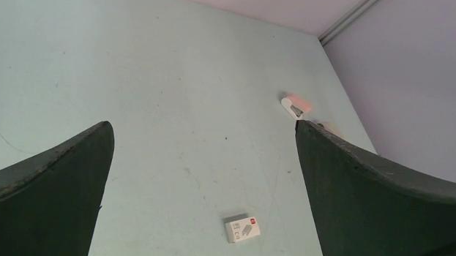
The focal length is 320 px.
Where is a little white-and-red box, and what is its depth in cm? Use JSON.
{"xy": [243, 228], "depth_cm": 50.5}
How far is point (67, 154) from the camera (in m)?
0.100
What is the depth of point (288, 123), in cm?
72.9
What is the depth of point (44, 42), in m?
0.515
